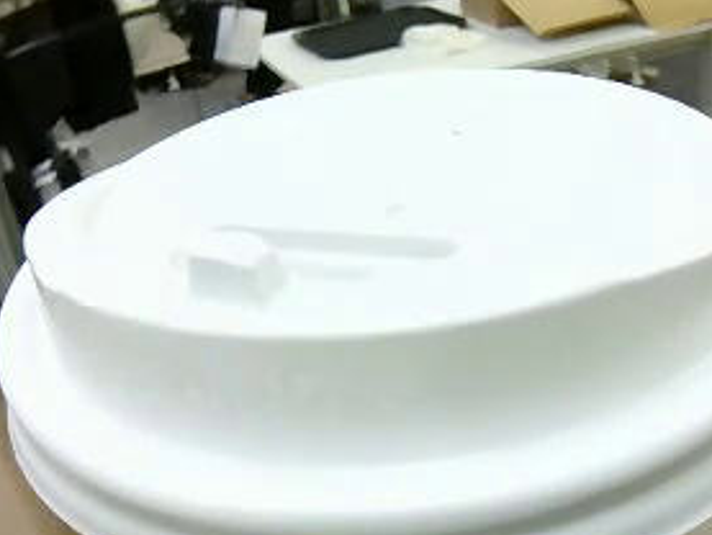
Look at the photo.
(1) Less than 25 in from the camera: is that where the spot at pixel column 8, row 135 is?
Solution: Yes.
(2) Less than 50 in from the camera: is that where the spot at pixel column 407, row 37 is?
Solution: No.
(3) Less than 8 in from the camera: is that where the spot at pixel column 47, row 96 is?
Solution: No.
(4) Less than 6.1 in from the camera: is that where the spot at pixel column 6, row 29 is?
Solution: No.
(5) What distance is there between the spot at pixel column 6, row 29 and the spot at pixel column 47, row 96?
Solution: Approx. 35 mm.
